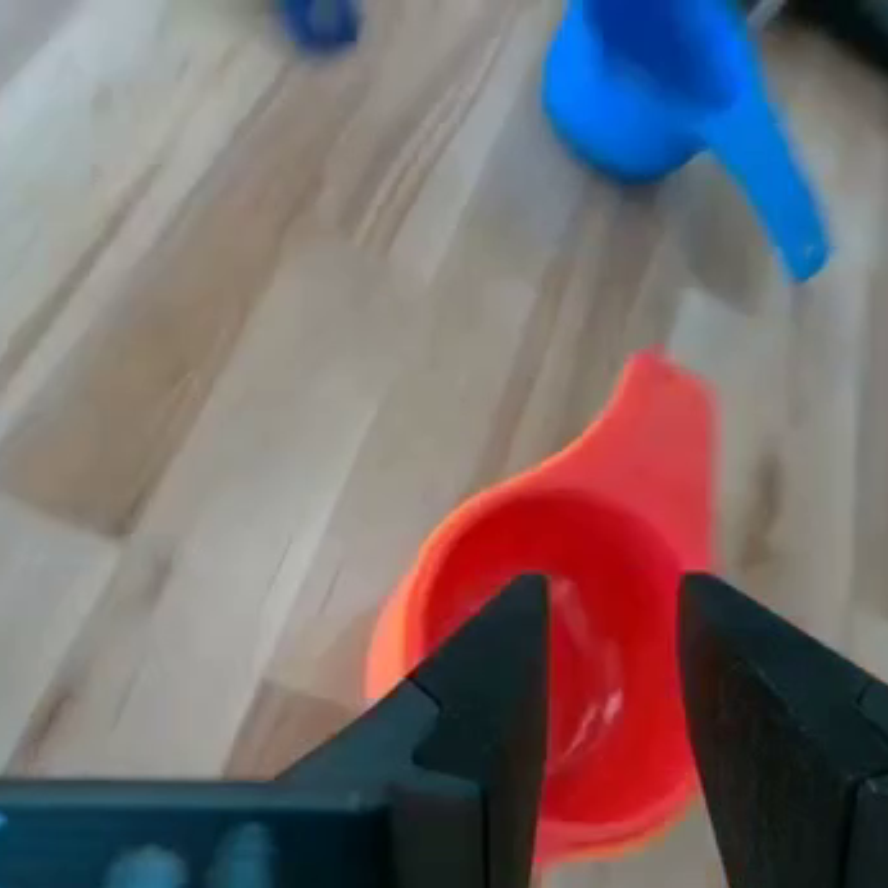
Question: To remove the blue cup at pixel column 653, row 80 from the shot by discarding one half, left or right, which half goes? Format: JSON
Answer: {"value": "right"}

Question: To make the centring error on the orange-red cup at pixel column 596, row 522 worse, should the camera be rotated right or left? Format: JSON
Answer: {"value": "left"}

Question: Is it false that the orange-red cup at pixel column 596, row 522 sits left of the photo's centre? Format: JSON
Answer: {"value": "yes"}

